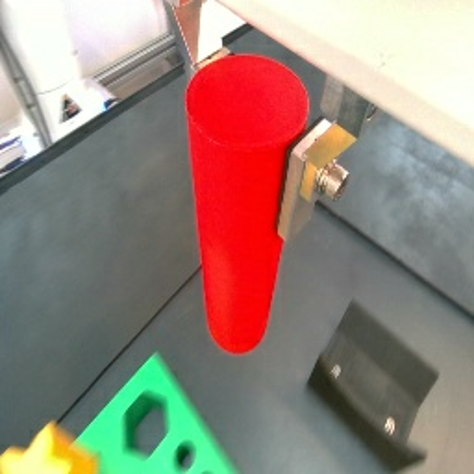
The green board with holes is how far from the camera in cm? 31.7 centimetres
